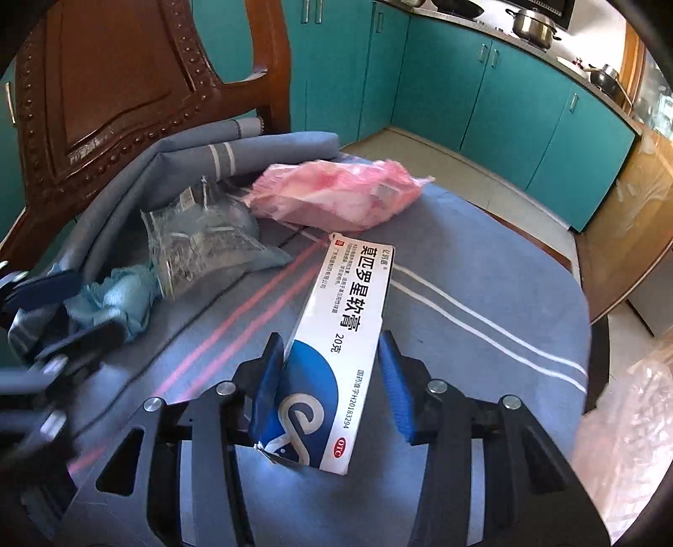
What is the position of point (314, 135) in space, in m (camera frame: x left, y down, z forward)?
(0.018, -0.139, 0.235)

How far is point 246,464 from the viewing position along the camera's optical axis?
0.098 m

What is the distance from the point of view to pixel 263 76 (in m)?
0.216

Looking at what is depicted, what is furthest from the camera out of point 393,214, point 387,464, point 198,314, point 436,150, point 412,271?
point 436,150

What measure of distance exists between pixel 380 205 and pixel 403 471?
0.535 feet

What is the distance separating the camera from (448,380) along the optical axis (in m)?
0.129

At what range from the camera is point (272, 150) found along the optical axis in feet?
0.695

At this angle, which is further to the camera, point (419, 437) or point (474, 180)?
point (474, 180)

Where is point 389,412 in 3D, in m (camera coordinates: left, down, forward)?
(-0.029, 0.072, 0.118)

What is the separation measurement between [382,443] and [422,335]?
0.068 m

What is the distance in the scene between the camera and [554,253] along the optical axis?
202mm

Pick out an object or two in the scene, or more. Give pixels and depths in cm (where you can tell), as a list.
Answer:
- crumpled light blue wipe (118,299): 11.8 cm
- pink plastic bag (337,198): 14.6 cm
- clear wrapper (202,244)
- clear liner (623,421)
- blue striped cloth (484,261): 17.9 cm

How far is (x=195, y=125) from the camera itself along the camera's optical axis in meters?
0.185

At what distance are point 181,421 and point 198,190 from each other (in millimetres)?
136

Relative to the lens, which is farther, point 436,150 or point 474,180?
point 436,150

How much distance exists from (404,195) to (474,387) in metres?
0.136

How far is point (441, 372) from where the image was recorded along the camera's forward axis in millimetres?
132

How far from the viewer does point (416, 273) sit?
0.174 m
